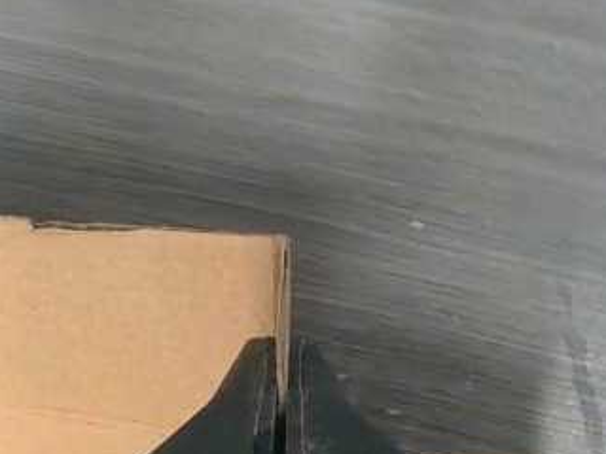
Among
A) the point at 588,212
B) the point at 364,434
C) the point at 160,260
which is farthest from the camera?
the point at 588,212

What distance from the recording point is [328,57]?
0.248 metres

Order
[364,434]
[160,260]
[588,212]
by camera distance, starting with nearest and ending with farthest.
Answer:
[364,434], [160,260], [588,212]

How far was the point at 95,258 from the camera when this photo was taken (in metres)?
0.173

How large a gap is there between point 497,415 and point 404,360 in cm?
3.6

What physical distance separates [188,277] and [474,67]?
0.415 ft

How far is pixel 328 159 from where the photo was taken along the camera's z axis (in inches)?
9.85

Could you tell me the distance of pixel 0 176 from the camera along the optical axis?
267 millimetres

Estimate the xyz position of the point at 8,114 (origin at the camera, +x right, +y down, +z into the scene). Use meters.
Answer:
(-0.105, -0.040, 0.265)

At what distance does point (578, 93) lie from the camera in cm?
23.8

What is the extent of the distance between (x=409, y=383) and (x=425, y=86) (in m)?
0.099

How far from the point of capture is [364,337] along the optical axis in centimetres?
25.2

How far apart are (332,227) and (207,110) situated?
0.191 ft

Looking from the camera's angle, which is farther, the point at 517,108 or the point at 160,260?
the point at 517,108

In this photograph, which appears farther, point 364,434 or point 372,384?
point 372,384

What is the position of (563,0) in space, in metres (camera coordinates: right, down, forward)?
(0.082, -0.071, 0.237)

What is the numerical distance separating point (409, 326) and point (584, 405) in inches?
2.47

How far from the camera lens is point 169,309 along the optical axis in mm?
173

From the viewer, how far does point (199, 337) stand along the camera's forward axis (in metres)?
0.175

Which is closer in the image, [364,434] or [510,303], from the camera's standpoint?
[364,434]

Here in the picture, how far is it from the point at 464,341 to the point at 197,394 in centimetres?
10.2

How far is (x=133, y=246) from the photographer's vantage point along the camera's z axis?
0.168 m

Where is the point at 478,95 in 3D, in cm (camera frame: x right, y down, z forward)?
(5.6, -4.2, 24.2)
